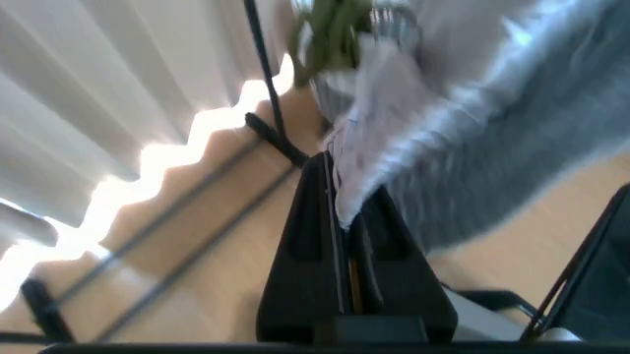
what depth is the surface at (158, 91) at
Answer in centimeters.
I'd say 92.1 centimeters.
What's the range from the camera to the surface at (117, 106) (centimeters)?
87.8 centimeters or so.
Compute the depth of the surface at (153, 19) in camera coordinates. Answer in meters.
I'd say 0.799 meters.
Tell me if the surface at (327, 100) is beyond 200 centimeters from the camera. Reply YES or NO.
NO
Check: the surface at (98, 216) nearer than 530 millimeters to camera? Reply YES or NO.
NO
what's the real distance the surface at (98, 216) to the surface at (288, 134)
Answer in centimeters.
Straight line: 65.2 centimeters.
